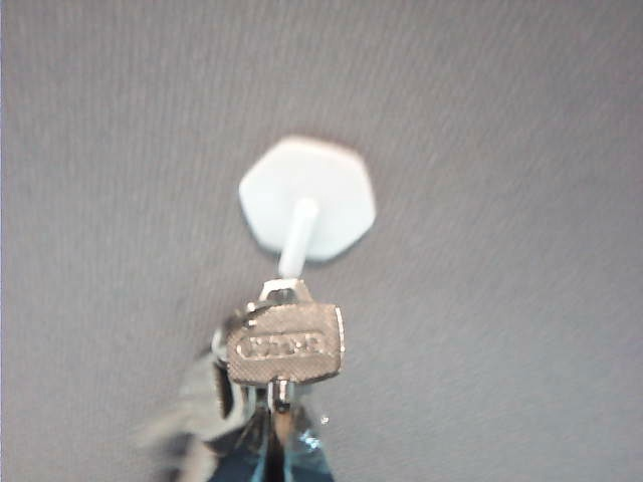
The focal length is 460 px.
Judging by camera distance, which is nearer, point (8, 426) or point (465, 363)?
point (465, 363)

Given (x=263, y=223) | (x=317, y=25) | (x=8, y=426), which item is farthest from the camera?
(x=8, y=426)

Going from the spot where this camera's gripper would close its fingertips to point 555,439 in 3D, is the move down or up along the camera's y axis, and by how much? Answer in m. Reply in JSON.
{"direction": "down", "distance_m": 0.029}

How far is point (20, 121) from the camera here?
10.1 centimetres

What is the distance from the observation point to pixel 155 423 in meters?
0.157

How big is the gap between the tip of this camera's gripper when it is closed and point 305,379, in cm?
1.1

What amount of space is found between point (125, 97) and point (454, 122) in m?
0.070

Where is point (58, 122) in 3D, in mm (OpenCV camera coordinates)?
(-59, -26, 101)

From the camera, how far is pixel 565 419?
0.146 m

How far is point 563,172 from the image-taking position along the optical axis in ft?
0.335

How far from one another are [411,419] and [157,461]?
3.74 inches

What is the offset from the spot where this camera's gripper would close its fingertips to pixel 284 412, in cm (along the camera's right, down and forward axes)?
(0.0, -0.1, 0.1)

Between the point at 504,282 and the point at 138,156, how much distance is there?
0.312 ft

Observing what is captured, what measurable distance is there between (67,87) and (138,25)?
2.2cm

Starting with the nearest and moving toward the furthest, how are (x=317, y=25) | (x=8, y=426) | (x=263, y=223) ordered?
(x=317, y=25)
(x=263, y=223)
(x=8, y=426)

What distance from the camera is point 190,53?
0.092m

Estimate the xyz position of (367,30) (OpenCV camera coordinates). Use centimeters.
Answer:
(0.8, -4.0, 8.9)

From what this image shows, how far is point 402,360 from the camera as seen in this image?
136mm

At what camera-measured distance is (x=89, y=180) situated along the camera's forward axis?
0.355 feet

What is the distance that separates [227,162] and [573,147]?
7.6cm

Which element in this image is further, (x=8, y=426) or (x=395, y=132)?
(x=8, y=426)

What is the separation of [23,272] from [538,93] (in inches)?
5.28

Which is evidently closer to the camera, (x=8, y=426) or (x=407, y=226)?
(x=407, y=226)

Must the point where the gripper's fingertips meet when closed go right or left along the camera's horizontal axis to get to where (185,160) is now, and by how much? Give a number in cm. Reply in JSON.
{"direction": "left", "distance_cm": 2.3}

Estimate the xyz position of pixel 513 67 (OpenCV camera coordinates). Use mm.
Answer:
(37, -34, 91)

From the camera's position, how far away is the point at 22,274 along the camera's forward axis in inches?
4.90

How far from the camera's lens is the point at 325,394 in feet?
0.476
